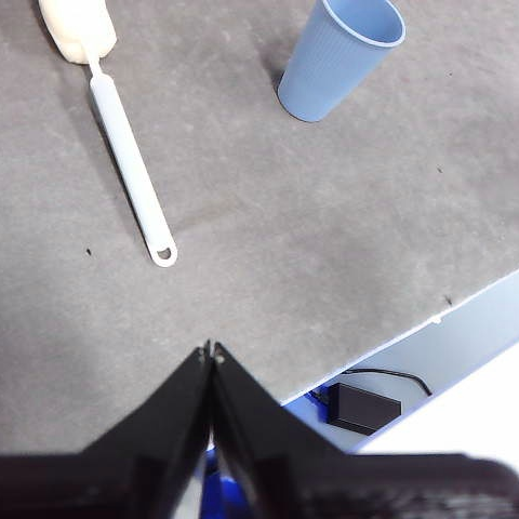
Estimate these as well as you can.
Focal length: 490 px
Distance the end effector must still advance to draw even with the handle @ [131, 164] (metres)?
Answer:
Around 0.269 metres to go.
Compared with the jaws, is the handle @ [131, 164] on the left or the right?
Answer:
Left, that's it.
